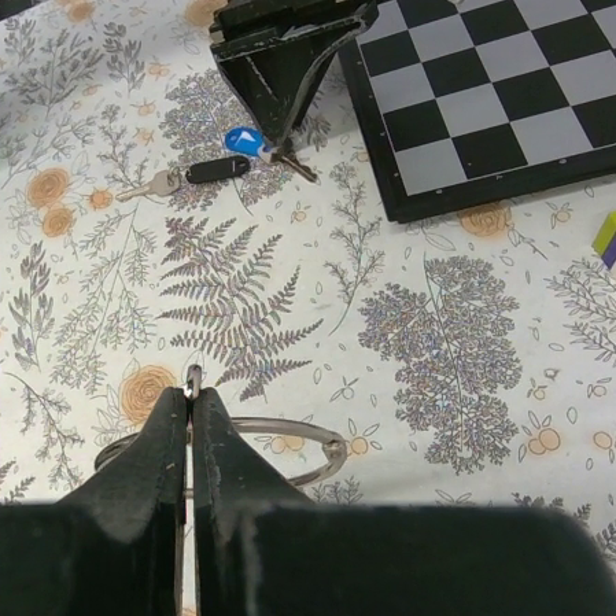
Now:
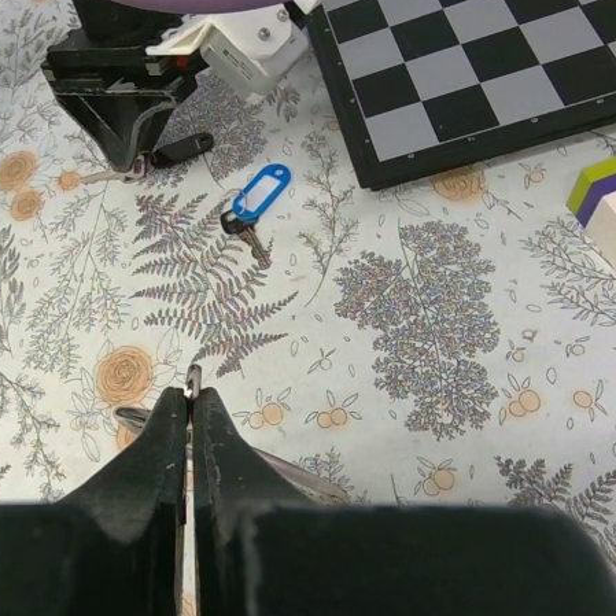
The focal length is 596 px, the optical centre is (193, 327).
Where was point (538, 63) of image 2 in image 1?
[568, 105]
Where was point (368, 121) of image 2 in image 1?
[397, 155]
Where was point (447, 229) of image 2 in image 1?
[473, 265]
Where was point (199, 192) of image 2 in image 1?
[228, 217]
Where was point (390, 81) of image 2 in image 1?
[420, 116]
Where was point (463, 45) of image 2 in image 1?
[493, 84]
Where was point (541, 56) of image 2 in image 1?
[571, 98]
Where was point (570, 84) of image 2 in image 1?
[599, 127]
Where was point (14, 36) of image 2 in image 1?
[51, 54]
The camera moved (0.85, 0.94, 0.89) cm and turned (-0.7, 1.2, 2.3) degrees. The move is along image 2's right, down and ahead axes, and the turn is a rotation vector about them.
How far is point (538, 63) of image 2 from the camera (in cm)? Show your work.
In image 1: (568, 105)
Lens distortion: small
Without the rotation = (568, 105) rotated by (0.7, -1.2, -2.3) degrees = (543, 85)
Parallax in y = 85 − 63 = 22 px
Pixels from centre = 85 − 327 = -242 px
Depth = (focal length × move down − pixels from centre × move ahead) / parallax = (596 × 0.94 − (-242) × 0.89) / 22 = (560.24 − (-215.38)) / 22 = 775.62 / 22 = 35.3 cm
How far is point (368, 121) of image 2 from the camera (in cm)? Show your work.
In image 1: (397, 155)
Lens distortion: small
Without the rotation = (397, 155) rotated by (0.7, -1.2, -2.3) degrees = (377, 140)
Parallax in y = 140 − 121 = 19 px
Pixels from centre = 140 − 327 = -187 px
Depth = (focal length × move down − pixels from centre × move ahead) / parallax = (596 × 0.94 − (-187) × 0.89) / 19 = (560.24 − (-166.43)) / 19 = 726.67 / 19 = 38.2 cm
